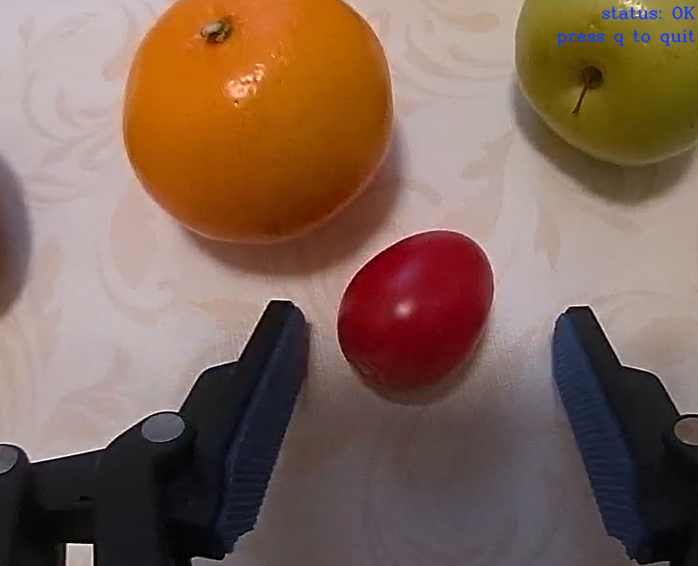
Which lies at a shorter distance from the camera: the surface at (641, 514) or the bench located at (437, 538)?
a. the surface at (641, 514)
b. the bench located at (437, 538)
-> a
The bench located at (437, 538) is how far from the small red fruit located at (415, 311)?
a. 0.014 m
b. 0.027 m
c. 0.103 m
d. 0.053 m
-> d
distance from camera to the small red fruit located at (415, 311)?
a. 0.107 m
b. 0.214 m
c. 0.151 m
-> a
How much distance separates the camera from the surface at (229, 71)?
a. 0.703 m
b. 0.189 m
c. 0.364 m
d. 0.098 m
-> d
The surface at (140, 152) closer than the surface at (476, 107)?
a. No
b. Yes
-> b
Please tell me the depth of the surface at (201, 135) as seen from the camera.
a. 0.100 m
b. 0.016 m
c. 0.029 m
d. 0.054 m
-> a
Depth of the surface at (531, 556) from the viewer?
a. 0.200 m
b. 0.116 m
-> b
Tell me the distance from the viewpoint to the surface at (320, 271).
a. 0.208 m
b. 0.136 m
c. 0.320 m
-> b
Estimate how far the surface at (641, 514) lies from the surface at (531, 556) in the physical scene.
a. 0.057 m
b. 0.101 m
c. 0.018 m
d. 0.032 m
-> a
